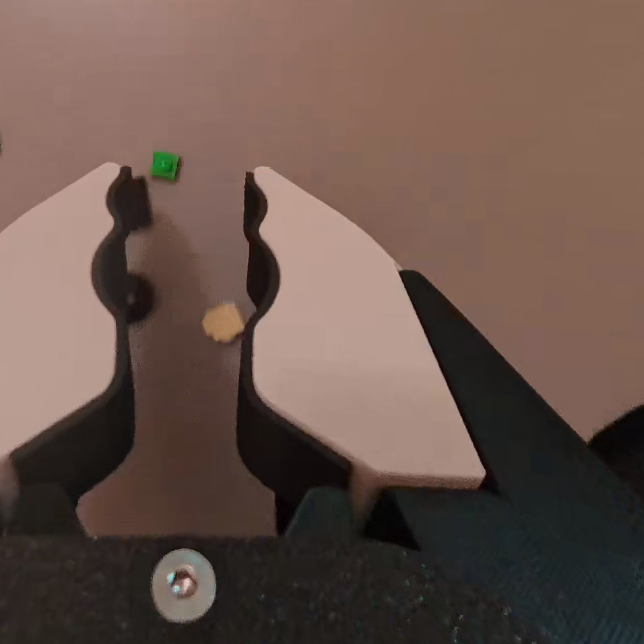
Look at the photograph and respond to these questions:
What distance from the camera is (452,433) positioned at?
7.7 cm

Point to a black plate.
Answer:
[139,206]

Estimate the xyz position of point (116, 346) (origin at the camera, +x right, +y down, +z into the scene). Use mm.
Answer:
(-29, 3, 75)

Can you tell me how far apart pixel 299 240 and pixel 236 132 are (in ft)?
0.24

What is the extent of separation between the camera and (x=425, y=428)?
77 millimetres

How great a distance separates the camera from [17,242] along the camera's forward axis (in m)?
0.09

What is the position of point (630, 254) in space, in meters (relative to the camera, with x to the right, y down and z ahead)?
(0.089, -0.023, 0.187)

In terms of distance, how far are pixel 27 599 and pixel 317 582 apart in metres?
0.03

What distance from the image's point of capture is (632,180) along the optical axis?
18.2 centimetres

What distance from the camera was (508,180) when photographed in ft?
0.58

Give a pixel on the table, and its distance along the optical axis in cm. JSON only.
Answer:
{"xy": [456, 125], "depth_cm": 16.9}

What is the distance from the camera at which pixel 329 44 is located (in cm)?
15.7

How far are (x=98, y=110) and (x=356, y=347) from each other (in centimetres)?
11.8

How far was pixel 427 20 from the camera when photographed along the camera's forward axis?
6.32 inches

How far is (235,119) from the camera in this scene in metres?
0.16
